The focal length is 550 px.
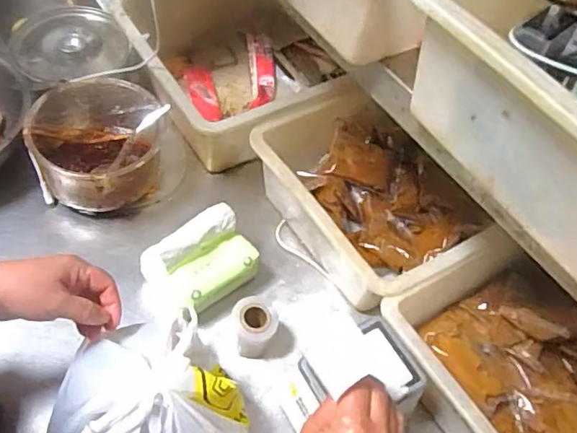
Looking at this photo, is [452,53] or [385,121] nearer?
[452,53]

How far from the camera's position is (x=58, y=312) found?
44.4cm

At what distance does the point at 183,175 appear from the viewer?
786 mm

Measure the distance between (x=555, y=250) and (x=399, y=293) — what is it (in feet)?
0.668

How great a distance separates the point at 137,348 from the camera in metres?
0.489

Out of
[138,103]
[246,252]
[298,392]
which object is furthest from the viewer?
[138,103]

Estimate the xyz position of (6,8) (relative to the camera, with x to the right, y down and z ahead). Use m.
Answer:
(-0.683, -0.507, 1.272)

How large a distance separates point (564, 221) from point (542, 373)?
0.319 metres

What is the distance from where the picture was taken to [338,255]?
71.0 centimetres

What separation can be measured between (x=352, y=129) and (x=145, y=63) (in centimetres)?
29.8

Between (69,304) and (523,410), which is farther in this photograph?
(523,410)

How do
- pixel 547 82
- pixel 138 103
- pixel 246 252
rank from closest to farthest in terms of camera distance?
1. pixel 547 82
2. pixel 246 252
3. pixel 138 103

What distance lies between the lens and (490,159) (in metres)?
0.437

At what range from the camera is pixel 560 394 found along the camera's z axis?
0.634 m

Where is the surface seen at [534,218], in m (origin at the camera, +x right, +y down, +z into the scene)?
(0.174, 0.002, 0.422)

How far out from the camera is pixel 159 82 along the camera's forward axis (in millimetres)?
723

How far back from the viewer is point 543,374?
25.61 inches

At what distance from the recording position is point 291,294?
2.348 feet

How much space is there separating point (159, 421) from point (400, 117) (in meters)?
0.350

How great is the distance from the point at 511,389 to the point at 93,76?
2.122 ft

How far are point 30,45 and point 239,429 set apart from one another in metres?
0.615

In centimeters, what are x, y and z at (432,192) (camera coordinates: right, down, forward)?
(19.1, -3.2, 77.8)

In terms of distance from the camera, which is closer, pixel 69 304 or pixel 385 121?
pixel 69 304
